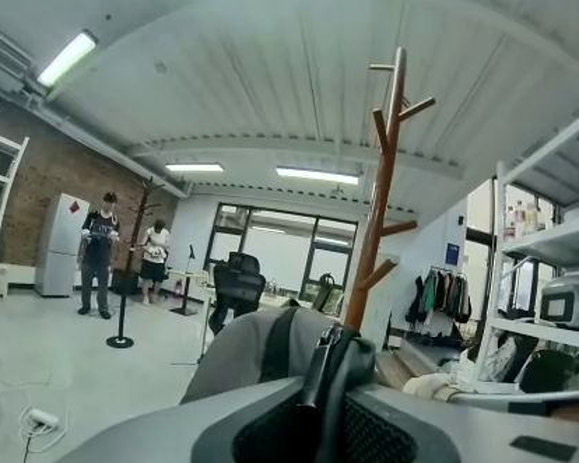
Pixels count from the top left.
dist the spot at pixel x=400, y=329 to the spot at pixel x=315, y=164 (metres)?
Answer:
3.34 m.
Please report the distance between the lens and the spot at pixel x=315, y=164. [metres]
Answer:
3.42 m.
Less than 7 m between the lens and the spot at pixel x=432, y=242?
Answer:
Yes.
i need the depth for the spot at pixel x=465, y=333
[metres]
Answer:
3.17 m.
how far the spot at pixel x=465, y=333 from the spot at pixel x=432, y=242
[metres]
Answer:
2.11 m.
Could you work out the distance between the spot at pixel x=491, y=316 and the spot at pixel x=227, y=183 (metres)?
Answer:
5.18 m.
